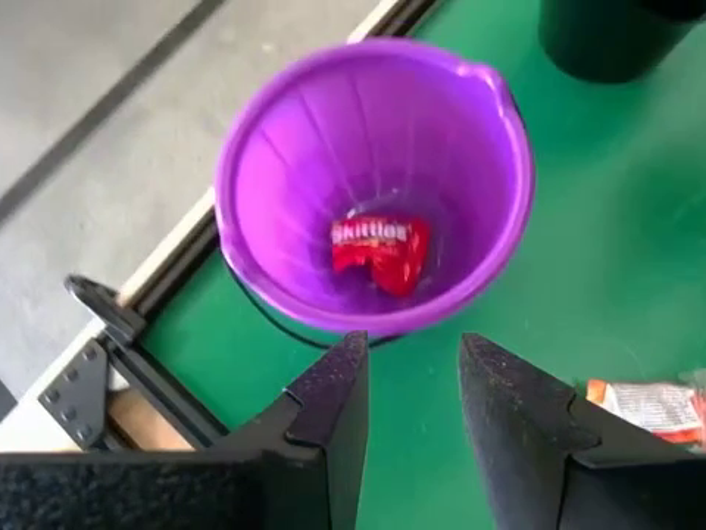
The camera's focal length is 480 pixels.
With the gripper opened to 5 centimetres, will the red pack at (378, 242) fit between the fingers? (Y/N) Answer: N.
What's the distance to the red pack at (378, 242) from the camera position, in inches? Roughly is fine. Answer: The depth is 14 inches.
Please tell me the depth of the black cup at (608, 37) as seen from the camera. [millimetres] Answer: About 333 millimetres.
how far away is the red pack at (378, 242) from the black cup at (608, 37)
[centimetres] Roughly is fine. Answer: Straight line: 22 centimetres.
